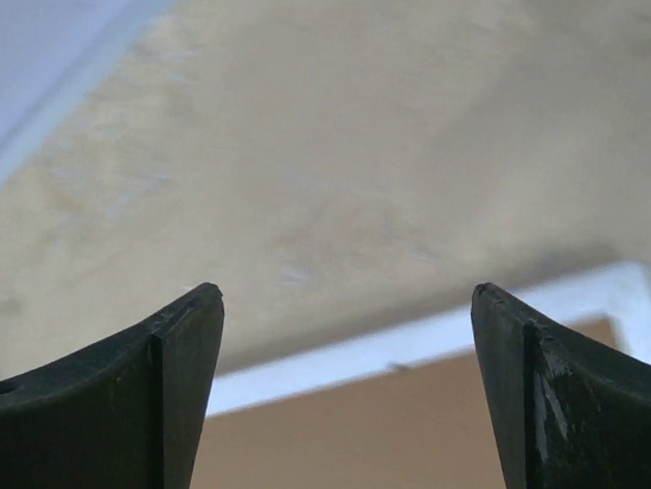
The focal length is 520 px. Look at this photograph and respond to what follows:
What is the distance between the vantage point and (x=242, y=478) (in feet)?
0.949

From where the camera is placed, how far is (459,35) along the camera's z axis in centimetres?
26.1

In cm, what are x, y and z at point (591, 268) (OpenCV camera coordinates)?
(12.7, 1.2, 24.0)

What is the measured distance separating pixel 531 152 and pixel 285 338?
162 millimetres

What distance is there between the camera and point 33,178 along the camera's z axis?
0.341m

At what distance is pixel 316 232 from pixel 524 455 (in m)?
0.191

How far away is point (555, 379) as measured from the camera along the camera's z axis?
0.088 m

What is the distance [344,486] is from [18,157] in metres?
0.291

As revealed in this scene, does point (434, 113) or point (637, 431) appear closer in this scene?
point (637, 431)

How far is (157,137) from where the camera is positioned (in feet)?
1.029

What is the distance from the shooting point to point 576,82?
0.244 metres

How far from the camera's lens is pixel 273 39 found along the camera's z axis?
29.2 centimetres

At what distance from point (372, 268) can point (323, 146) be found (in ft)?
0.236

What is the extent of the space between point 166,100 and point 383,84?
0.433 feet

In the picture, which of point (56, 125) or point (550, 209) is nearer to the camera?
point (550, 209)

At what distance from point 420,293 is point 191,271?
5.26 inches

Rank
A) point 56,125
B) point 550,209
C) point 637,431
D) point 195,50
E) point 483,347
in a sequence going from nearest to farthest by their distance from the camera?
point 637,431 → point 483,347 → point 550,209 → point 195,50 → point 56,125

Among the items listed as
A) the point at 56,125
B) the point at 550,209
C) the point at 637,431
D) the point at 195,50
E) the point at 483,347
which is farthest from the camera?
the point at 56,125

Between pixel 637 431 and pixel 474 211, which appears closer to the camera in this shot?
pixel 637 431

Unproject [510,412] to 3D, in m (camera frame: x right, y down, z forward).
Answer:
(0.042, 0.038, 0.114)

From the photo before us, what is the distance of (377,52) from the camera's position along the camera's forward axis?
27.4cm

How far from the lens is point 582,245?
241 mm

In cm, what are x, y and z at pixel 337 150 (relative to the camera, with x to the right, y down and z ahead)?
(0.7, -5.1, 28.0)
